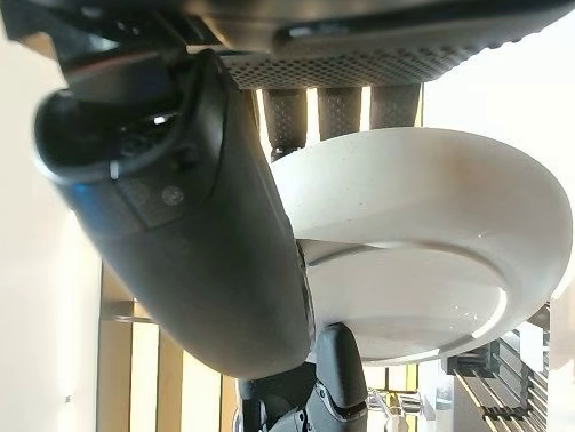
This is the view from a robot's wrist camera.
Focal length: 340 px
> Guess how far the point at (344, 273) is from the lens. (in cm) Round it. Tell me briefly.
The distance from the camera to the point at (344, 273) is 14 cm.
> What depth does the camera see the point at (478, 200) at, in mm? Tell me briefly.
From the viewpoint of this photo, the point at (478, 200) is 114 mm away.
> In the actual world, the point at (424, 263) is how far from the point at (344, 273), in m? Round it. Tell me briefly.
The distance from the point at (424, 263) to the point at (344, 273) is 0.03 m.
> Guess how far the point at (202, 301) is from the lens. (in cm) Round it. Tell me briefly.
Seen from the camera, the point at (202, 301) lies at a depth of 7 cm.
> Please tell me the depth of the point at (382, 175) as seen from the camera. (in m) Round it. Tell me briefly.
From the lens, the point at (382, 175) is about 0.11 m away.
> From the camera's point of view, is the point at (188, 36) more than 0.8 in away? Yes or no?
Yes
